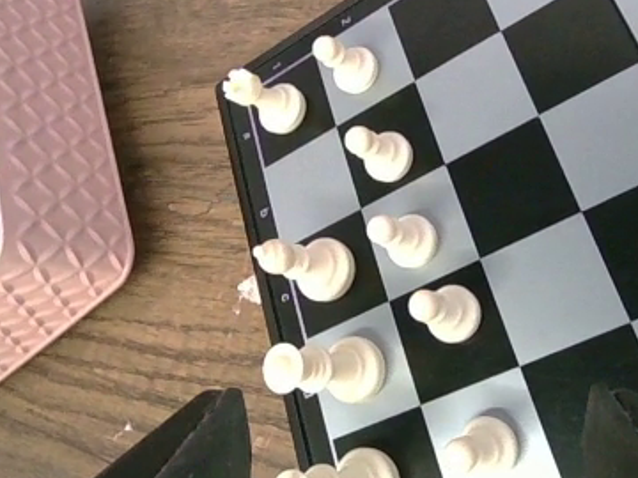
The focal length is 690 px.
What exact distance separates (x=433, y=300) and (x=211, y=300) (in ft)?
0.391

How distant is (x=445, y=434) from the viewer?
0.192 m

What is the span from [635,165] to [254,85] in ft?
0.395

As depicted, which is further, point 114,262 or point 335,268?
point 114,262

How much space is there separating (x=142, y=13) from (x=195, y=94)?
64mm

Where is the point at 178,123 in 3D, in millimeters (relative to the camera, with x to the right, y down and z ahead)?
(-60, -50, 304)

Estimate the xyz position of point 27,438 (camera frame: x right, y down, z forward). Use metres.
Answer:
(-0.124, 0.085, 0.321)

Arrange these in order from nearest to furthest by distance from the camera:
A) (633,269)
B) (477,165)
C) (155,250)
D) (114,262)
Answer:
(633,269) → (477,165) → (114,262) → (155,250)

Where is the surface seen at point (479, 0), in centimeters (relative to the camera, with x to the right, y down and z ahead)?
(5.0, -7.5, 20.9)

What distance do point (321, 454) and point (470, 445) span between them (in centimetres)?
6.1

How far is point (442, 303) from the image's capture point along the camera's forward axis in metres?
0.180

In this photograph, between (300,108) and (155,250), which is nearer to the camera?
(300,108)

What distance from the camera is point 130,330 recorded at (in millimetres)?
297

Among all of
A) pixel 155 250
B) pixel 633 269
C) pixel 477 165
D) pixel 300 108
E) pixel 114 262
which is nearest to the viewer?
pixel 633 269

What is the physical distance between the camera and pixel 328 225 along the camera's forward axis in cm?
22.7

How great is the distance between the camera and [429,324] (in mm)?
190

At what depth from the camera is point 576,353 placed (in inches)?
6.87

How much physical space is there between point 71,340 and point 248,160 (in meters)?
0.125

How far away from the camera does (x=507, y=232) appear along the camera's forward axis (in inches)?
7.52

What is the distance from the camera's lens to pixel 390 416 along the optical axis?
0.203 m

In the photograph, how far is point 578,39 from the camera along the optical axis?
18.8 centimetres

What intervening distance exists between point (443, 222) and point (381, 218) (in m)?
0.024

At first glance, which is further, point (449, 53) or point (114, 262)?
point (114, 262)
